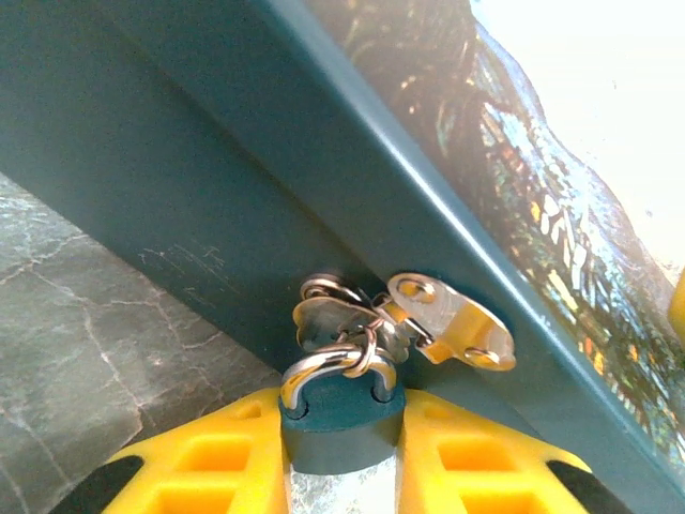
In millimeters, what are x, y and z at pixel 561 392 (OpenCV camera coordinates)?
(36, 21, 66)

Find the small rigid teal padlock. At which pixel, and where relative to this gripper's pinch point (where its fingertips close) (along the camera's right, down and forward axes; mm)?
(343, 416), offset (0, -7, -19)

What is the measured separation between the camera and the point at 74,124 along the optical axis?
0.199ft

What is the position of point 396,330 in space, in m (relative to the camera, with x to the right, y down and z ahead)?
(0.010, 0.012, 0.071)

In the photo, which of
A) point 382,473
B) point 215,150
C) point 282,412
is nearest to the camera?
point 215,150

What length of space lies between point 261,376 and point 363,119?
0.080 meters

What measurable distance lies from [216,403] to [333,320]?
0.144ft

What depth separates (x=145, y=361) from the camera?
0.294ft

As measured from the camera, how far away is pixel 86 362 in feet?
0.271

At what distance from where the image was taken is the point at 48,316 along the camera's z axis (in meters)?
0.080

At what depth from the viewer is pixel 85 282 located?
0.282ft

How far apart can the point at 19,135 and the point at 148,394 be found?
54mm

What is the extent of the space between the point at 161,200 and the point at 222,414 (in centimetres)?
4.1

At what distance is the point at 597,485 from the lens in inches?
2.25

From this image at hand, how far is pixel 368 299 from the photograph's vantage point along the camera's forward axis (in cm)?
7.1

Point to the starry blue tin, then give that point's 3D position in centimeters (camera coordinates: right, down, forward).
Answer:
(161, 161), at (-2.6, -1.4, 6.1)

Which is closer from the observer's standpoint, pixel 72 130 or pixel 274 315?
pixel 72 130

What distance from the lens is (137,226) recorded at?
75mm
